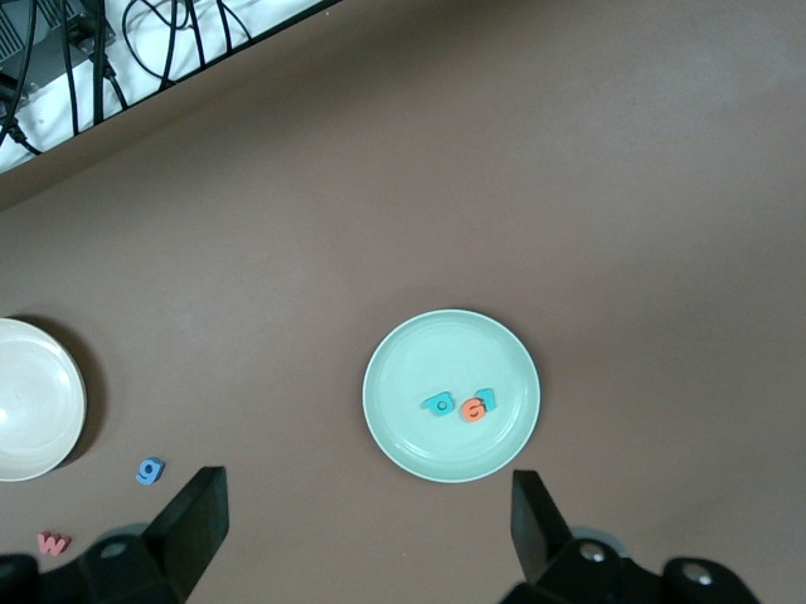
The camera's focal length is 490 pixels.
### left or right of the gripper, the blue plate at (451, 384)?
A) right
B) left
A)

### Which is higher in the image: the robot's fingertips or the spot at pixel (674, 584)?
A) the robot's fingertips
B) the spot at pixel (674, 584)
A)

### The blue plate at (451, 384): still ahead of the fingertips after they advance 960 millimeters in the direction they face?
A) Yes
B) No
B)

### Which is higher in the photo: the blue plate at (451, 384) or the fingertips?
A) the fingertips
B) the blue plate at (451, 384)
B)

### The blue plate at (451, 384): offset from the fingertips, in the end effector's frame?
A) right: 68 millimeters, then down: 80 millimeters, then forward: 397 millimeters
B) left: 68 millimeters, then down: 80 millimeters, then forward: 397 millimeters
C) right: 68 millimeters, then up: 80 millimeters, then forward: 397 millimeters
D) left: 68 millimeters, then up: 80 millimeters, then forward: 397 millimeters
A)

